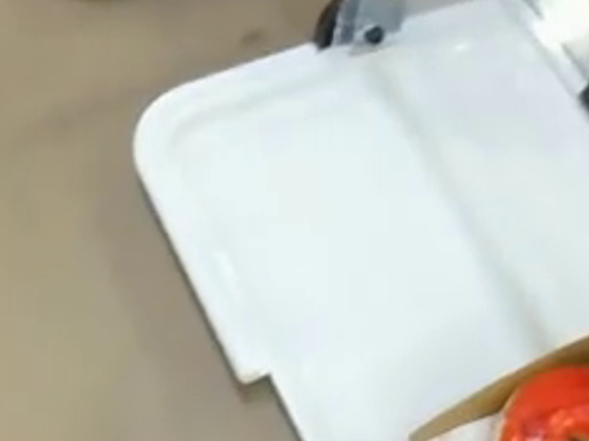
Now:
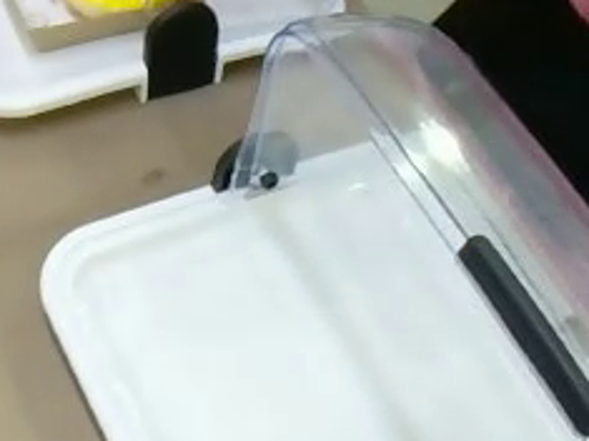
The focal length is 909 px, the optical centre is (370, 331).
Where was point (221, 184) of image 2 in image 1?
[324, 41]
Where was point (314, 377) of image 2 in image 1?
[423, 241]
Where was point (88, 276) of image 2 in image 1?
[184, 140]
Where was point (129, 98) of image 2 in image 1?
out of view
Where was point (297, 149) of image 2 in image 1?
[404, 2]
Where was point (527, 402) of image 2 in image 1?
out of view
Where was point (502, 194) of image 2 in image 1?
out of view
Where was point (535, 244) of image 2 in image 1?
out of view
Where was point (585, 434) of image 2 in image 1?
out of view
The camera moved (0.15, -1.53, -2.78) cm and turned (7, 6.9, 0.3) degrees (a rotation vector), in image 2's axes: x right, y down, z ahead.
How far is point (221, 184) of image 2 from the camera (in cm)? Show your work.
In image 1: (324, 41)
Lens distortion: too large to triangulate
Estimated depth ≈ 55.4 cm
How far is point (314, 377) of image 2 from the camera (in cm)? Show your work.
In image 1: (423, 241)
Lens distortion: small
Without the rotation = (423, 241) rotated by (-7, -6.9, -0.3) degrees = (313, 352)
Shift in y = 352 - 377 = -25 px
Pixels from centre = 352 - 331 = 21 px
Depth = (focal length · move down - pixels from centre · move ahead) / shift = (909 · (-1.53) - 21 · (-2.78)) / (-25) = (-1390.77 - (-58.38)) / (-25) = -1332.39 / (-25) = 53.3 cm
